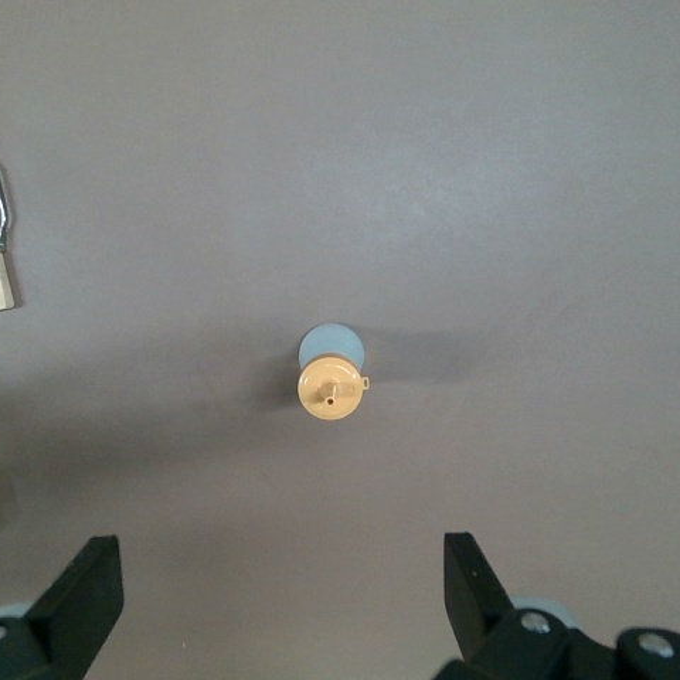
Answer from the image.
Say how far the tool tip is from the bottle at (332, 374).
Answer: The bottle at (332, 374) is 28.3 cm away.
